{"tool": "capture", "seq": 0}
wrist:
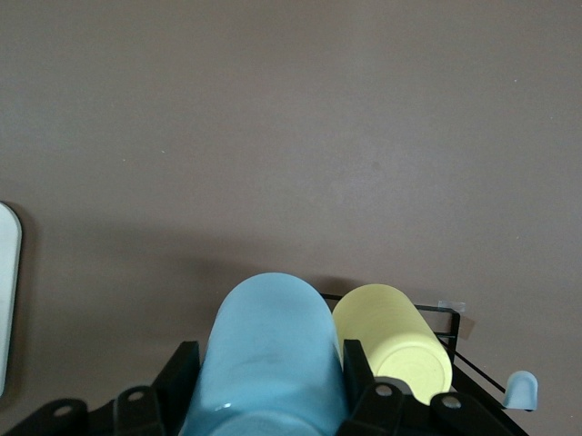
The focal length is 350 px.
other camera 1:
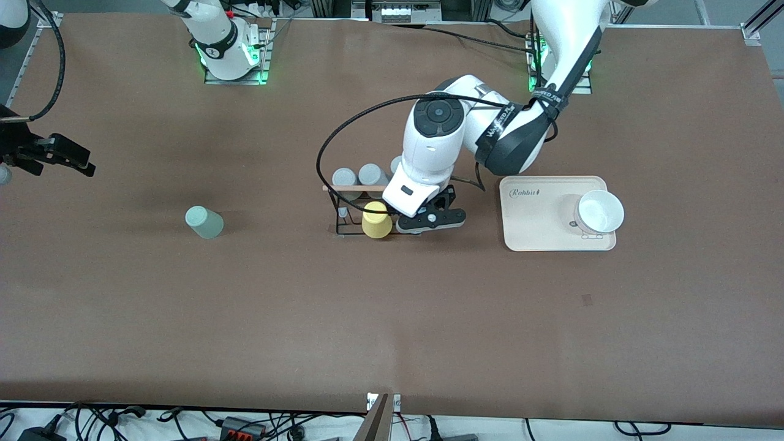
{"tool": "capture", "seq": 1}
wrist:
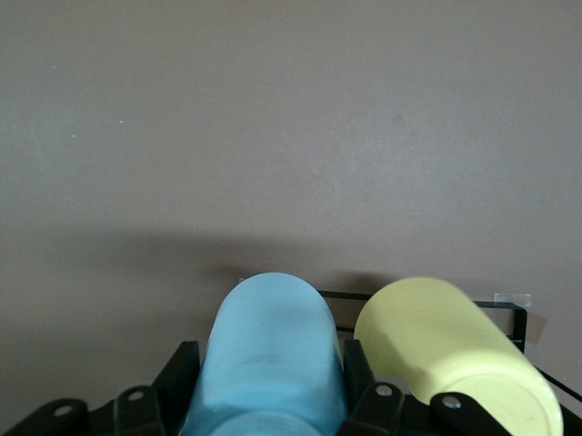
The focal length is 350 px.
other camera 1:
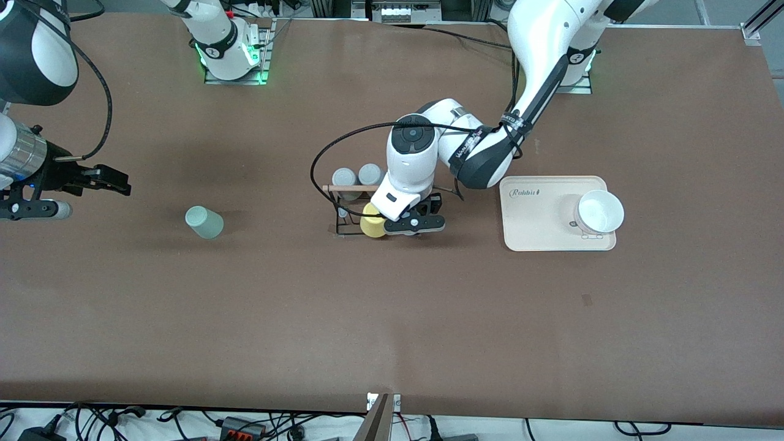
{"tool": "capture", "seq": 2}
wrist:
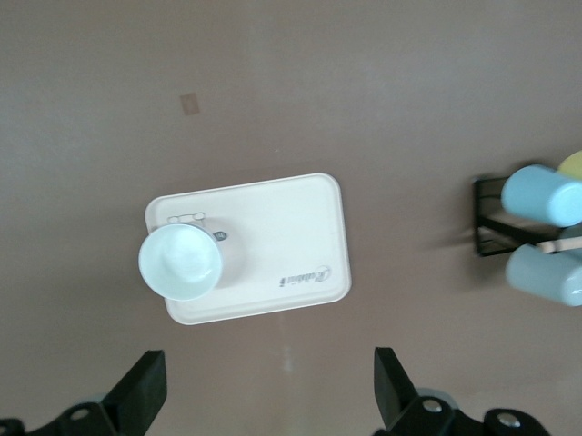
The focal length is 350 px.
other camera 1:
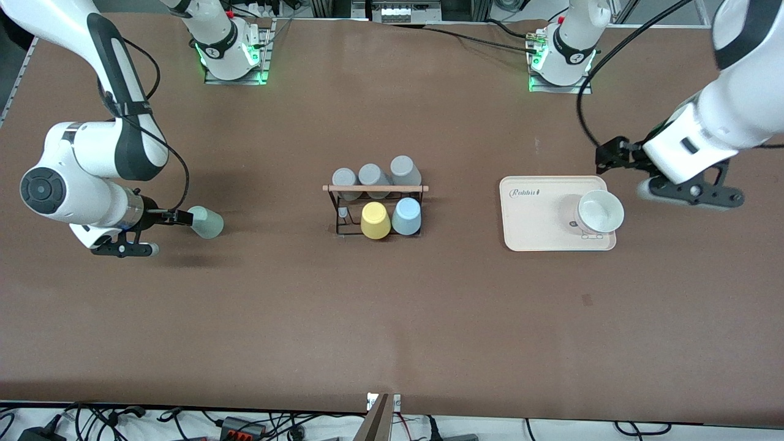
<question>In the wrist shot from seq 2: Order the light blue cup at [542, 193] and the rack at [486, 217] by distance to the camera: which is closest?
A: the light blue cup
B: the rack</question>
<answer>A</answer>
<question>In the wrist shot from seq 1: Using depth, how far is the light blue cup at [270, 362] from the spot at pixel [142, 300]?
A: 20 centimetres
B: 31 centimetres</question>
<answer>A</answer>
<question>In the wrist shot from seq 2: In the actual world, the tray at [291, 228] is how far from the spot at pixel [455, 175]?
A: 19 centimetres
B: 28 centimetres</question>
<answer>B</answer>
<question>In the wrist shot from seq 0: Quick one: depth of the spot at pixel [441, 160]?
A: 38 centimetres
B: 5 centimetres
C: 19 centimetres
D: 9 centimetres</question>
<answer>A</answer>
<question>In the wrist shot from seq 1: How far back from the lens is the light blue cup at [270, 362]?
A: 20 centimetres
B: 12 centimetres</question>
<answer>B</answer>
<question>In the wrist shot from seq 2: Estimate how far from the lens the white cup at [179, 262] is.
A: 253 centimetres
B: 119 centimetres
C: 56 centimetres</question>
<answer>C</answer>
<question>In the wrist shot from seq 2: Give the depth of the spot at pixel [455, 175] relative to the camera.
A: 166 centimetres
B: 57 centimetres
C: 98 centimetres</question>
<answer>B</answer>
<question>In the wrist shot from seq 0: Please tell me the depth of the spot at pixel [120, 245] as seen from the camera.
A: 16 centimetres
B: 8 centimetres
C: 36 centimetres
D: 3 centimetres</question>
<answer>C</answer>
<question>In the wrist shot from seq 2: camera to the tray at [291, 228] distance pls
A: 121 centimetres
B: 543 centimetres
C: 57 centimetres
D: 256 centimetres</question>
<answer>C</answer>
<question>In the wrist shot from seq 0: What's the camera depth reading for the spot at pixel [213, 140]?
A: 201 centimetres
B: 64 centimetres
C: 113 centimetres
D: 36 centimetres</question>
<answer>D</answer>
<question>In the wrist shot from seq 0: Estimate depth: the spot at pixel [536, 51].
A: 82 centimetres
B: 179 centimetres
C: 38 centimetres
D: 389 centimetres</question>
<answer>C</answer>
